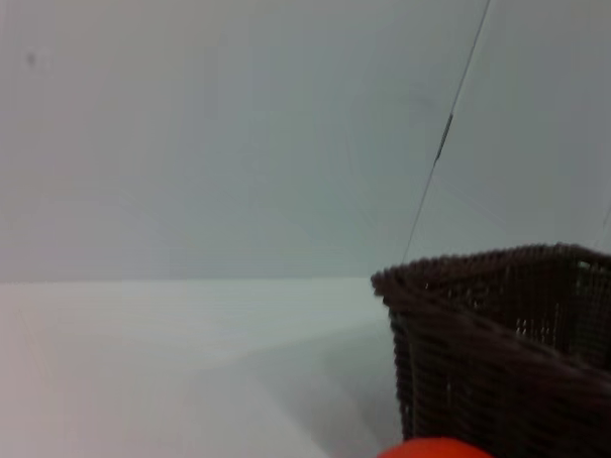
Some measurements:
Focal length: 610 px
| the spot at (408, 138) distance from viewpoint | 22.7 inches |
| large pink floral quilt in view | no |
